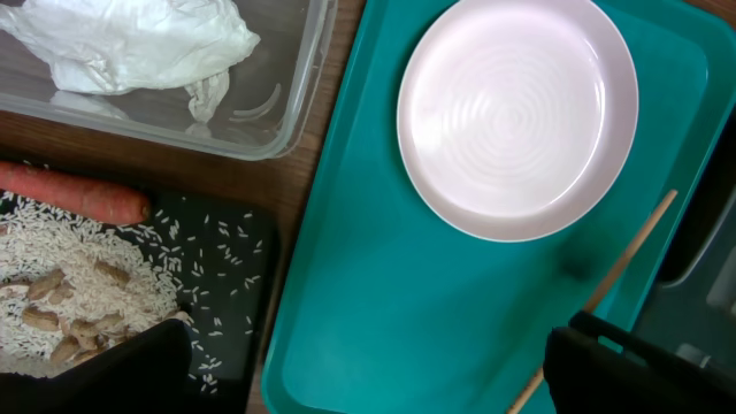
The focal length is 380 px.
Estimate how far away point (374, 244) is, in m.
0.300
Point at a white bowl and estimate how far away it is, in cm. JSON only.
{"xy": [520, 93], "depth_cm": 28.6}
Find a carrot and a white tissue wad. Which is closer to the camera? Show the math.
Carrot: pixel (100, 200), depth: about 24.4 cm
White tissue wad: pixel (119, 46), depth: about 21.8 cm
Depths: 21.8 < 24.4
Answer: white tissue wad
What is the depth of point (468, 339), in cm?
32.8
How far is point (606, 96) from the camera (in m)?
0.293
